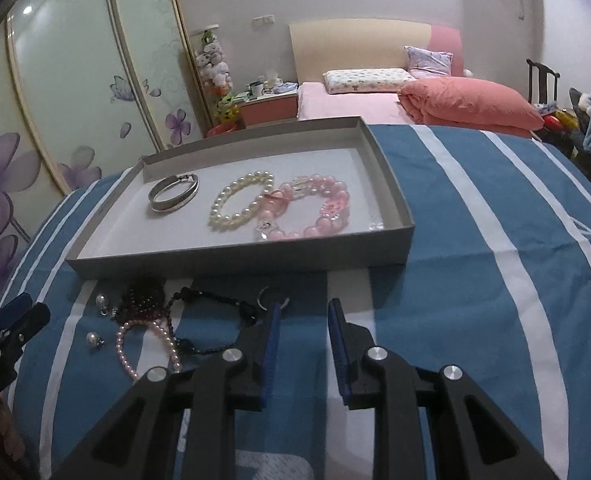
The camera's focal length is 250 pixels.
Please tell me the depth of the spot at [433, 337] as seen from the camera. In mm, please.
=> 122 mm.
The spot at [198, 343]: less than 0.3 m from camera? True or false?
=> True.
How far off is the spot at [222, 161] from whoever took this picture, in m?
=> 0.315 m.
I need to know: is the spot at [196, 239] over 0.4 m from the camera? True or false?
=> False.
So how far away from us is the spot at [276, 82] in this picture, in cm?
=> 175.3 cm.
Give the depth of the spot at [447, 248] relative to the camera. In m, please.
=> 0.163 m.
